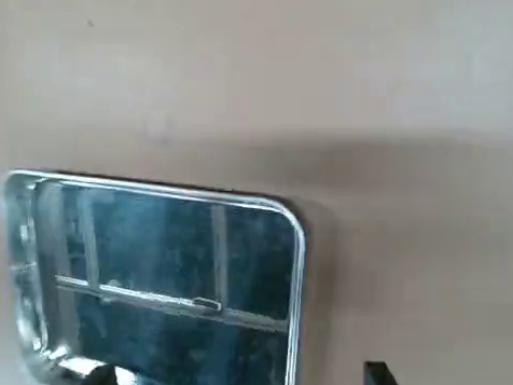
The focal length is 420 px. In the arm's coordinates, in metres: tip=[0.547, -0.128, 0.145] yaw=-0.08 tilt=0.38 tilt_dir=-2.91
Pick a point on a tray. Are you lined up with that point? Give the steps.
Tray: pixel (153, 298)
Where the gripper would land: (327, 255)
Error right in the image ≈ -0.141 m
Error up in the image ≈ -0.049 m
Image right, in the arm's axes = (cos(yaw), sin(yaw)) = (cos(-0.08), sin(-0.08)) = (0.997, -0.080)
Image up, in the arm's axes = (-sin(yaw), cos(yaw)) = (0.080, 0.997)
Move = error right · image right + error up · image up = -0.141 · (0.997, -0.080) + (-0.049) · (0.080, 0.997) = (-0.144, -0.038) m
Goal = tip + move = (0.547, -0.128) + (-0.144, -0.038) = (0.403, -0.166) m
Length of the move = √((-0.144)² + (-0.038)²) = 0.149 m
Lined up (within 0.02 m)? 0.149 ≥ 0.02, so no
